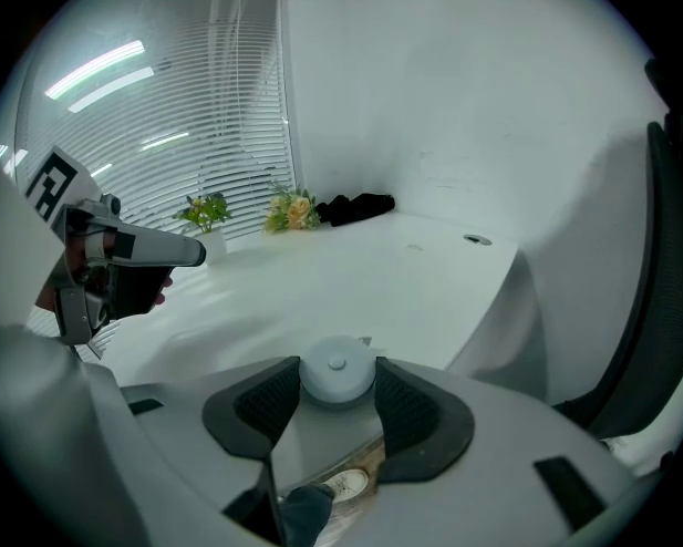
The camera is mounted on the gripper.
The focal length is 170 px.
* **depth at the round pale grey tape measure @ column 338, row 382:** 87 mm.
* **spatial distance the round pale grey tape measure @ column 338, row 382 to the spot at column 286, row 228:** 490 mm.
* **the spot at column 188, row 286 z distance from camera:** 240 mm.
* **depth of the spot at column 184, row 256:** 112 mm.
* **the spot at column 244, row 171 camera distance:** 462 mm.
* **the spot at column 365, row 125 observed depth:** 539 mm.
* **the spot at column 244, row 171 → the spot at column 401, row 186 length:** 541 mm.
* **viewer distance to the spot at column 401, row 186:** 545 mm.
